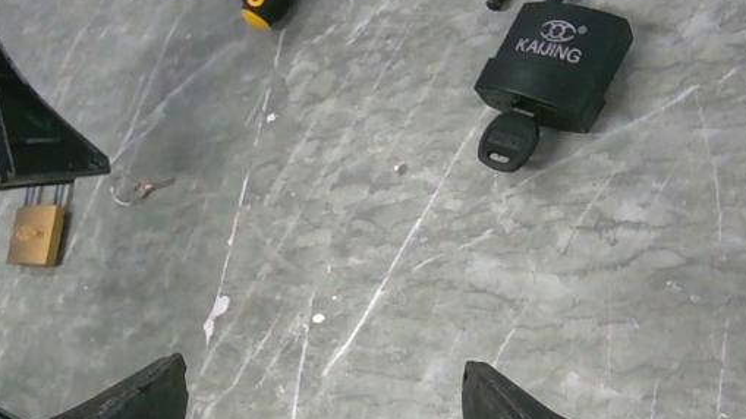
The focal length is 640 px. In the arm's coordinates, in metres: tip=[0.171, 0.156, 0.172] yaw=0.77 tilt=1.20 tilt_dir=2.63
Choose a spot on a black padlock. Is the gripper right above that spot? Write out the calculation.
Black padlock: at (554, 53)
Where the gripper would land: (554, 404)
Gap right in the picture ≈ 0.021 m
Gap up in the picture ≈ 0.150 m
Picture right, in the arm's axes = (cos(yaw), sin(yaw)) = (cos(0.77), sin(0.77)) = (0.718, 0.696)
Picture up, in the arm's axes = (-sin(yaw), cos(yaw)) = (-0.696, 0.718)
Move = gap right · picture right + gap up · picture up = 0.021 · (0.718, 0.696) + 0.150 · (-0.696, 0.718) = (-0.089, 0.122) m
Target = tip + move = (0.171, 0.156) + (-0.089, 0.122) = (0.082, 0.278) m
Length of the move = √((-0.089)² + 0.122²) = 0.151 m
Lined up (within 0.02 m)? 0.151 ≥ 0.02, so no
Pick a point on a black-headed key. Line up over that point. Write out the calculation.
Black-headed key: at (507, 139)
Where the gripper would land: (554, 404)
Gap right in the picture ≈ -0.005 m
Gap up in the picture ≈ 0.119 m
Picture right, in the arm's axes = (cos(yaw), sin(yaw)) = (cos(0.77), sin(0.77)) = (0.718, 0.696)
Picture up, in the arm's axes = (-sin(yaw), cos(yaw)) = (-0.696, 0.718)
Move = gap right · picture right + gap up · picture up = -0.005 · (0.718, 0.696) + 0.119 · (-0.696, 0.718) = (-0.086, 0.082) m
Target = tip + move = (0.171, 0.156) + (-0.086, 0.082) = (0.085, 0.238) m
Length of the move = √((-0.086)² + 0.082²) = 0.119 m
Lined up to begin with (within 0.02 m)? 0.119 ≥ 0.02, so no
